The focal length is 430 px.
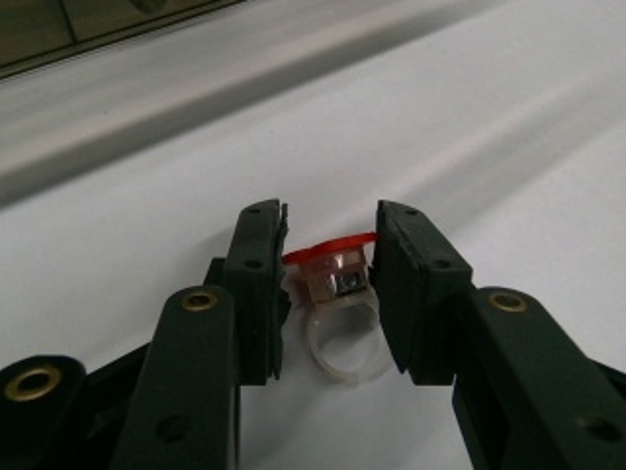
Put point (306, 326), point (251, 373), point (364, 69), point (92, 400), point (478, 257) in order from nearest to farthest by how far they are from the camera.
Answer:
point (92, 400) < point (251, 373) < point (306, 326) < point (478, 257) < point (364, 69)

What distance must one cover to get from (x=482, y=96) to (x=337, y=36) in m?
0.058

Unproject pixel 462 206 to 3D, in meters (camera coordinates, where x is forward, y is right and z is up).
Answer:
(0.131, 0.046, 0.009)

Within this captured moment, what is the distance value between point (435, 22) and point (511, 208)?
8.9 centimetres

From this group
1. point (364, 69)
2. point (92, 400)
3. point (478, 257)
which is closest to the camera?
point (92, 400)

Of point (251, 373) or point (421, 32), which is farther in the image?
point (421, 32)

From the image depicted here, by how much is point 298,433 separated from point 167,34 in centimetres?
13.5

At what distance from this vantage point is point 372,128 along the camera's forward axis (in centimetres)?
14.1

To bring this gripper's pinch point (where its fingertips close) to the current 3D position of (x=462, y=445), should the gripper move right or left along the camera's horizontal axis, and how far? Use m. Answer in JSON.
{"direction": "right", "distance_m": 0.028}

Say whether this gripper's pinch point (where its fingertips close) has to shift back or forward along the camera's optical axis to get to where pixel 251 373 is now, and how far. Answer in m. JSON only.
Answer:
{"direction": "back", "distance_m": 0.031}

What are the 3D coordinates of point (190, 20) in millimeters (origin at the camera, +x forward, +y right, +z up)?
(152, -44, 78)

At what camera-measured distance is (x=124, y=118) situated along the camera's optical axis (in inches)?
4.98

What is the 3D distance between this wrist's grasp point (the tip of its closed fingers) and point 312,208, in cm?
1.8

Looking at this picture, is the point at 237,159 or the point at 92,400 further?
the point at 237,159

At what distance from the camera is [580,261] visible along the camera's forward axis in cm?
12.9

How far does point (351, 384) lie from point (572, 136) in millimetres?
123

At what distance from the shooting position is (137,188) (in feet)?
0.380

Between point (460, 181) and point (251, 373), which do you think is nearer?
point (251, 373)

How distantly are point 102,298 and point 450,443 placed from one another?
0.088 m

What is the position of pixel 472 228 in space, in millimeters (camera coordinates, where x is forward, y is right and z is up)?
(128, 47, 2)

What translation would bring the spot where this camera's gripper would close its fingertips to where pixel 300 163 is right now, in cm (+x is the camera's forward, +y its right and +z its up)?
(1.5, -1.0, 2.9)

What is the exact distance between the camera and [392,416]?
0.098 metres

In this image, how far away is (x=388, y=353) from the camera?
10.5 cm

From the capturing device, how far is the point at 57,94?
0.127m

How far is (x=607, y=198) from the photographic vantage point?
0.468ft

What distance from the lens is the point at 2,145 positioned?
0.115 m

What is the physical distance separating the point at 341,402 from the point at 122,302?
57mm
